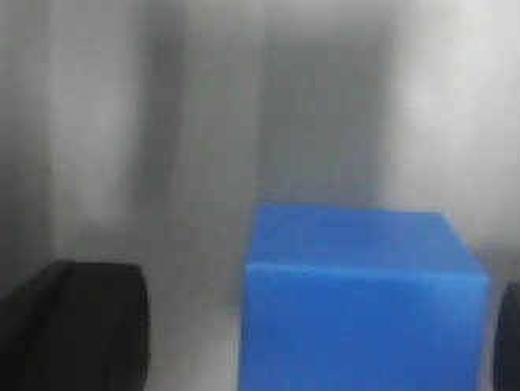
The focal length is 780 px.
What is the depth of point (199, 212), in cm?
13.8
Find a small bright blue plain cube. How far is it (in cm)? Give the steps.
Pixel: (364, 300)
Edge pixels: (242, 346), (480, 361)
Size in pixels = sqrt((480 - 242)^2 + (361 - 346)^2) = 238 px
Physical size: about 3.2 cm
Depth = focal length * physical size / size in pixels = 780 * 3.2 / 238 = 10.5 cm
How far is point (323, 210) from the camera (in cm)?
13.5
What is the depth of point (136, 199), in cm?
13.8
